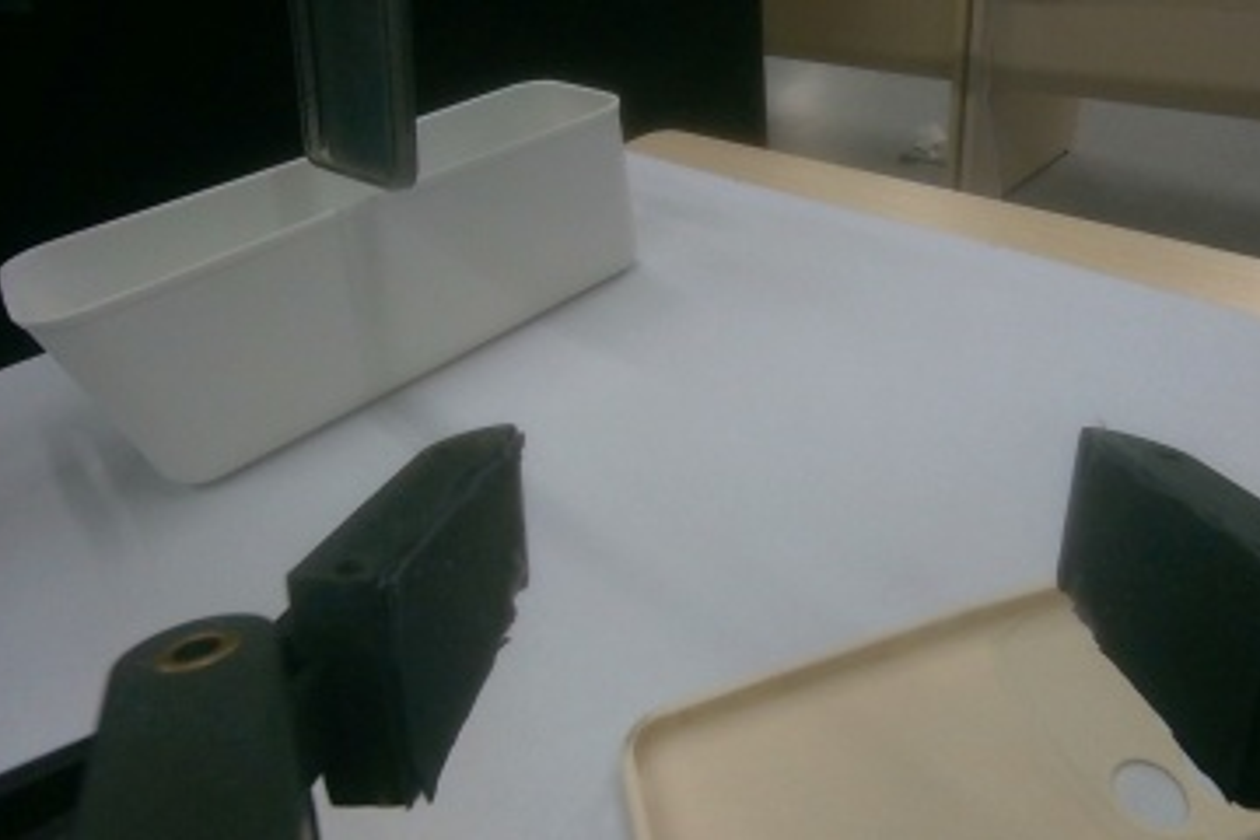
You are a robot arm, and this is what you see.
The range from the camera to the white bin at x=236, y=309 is 12.3 inches.
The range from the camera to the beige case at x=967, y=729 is 8.4 inches.
